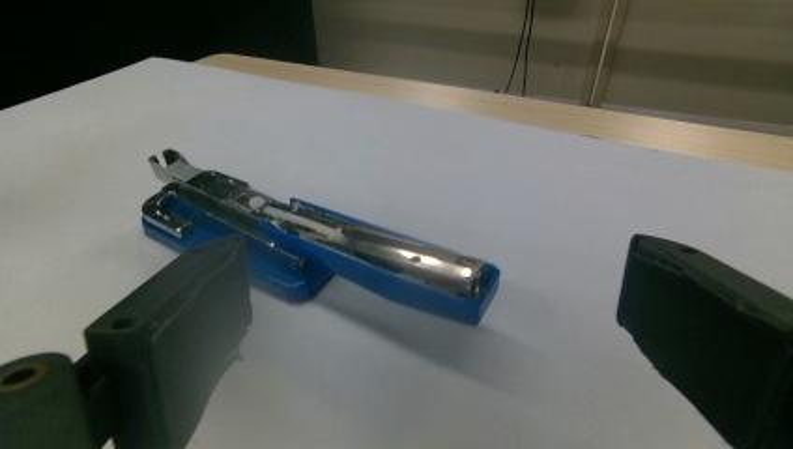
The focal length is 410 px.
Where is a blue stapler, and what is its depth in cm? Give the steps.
Position in the image: (309, 244)
Edges: (295, 301), (328, 210)
Size in the image = √((328 − 295)² + (301 − 210)²) = 97 px
Physical size ≈ 4.6 cm
Distance from the camera = focal length × physical size ÷ size in the image = 410 × 4.6 ÷ 97 = 19.4 cm
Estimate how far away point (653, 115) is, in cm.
127.1
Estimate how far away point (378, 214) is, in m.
0.25
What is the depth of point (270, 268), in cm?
20.1
